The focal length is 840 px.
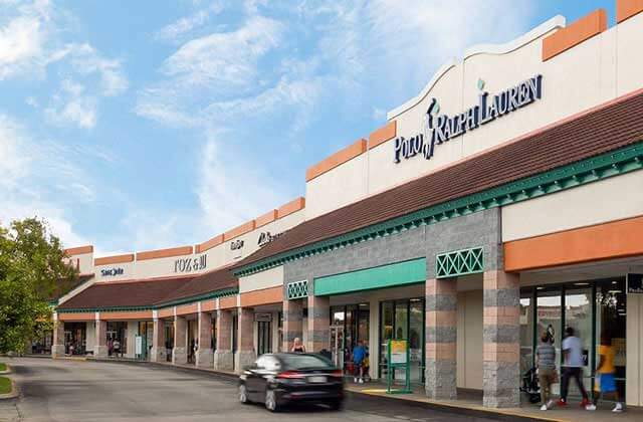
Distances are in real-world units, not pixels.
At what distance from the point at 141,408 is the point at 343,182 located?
52.2 ft

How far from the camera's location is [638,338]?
60.2ft

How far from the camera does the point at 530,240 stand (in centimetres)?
1794

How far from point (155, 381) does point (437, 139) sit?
582 inches

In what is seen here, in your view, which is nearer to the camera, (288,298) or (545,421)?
(545,421)

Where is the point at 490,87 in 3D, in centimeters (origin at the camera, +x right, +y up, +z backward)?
(471, 342, -2323)

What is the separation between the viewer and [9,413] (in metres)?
19.0

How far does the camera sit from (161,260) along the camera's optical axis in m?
66.4

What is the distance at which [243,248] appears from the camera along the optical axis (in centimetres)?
4941

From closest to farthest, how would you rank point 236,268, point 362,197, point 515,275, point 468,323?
point 515,275
point 468,323
point 362,197
point 236,268

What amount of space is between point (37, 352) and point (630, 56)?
213ft

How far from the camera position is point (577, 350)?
18.4 metres

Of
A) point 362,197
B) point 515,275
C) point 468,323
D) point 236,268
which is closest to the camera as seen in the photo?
point 515,275

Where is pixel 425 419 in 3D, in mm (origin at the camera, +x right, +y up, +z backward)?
(2184, -4379, -17547)

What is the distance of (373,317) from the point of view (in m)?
31.8

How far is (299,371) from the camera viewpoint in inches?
750

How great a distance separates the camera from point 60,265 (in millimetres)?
62625

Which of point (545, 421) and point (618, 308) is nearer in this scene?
point (545, 421)

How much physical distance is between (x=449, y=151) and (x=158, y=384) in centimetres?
1362

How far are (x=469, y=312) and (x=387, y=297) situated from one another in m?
5.31

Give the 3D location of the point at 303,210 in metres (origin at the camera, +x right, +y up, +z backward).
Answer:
(-0.83, 0.02, -39.44)

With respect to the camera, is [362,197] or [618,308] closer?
[618,308]

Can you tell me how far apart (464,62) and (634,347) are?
33.2 ft
